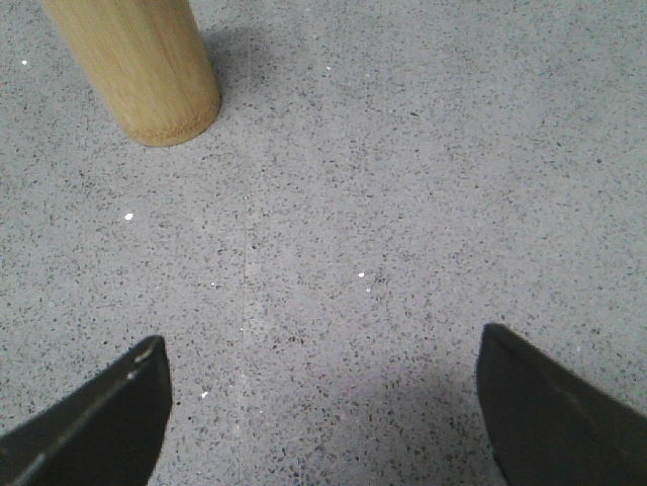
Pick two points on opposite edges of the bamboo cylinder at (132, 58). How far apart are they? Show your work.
Physical size ~ 7.5 cm
Edges: (93, 84), (193, 20)
Apparent size = sqrt((193 - 93)**2 + (84 - 20)**2) = 119 px
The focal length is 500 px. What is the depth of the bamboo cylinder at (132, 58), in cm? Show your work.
Distance = focal length * physical size / apparent size = 500 * 7.5 / 119 = 31.5 cm
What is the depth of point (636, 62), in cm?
37.4
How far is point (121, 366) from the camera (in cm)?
9.7
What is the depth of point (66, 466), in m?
0.070
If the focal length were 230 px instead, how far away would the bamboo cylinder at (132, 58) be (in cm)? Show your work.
Distance = focal length * physical size / apparent size = 230 * 7.5 / 119 = 14.5 cm
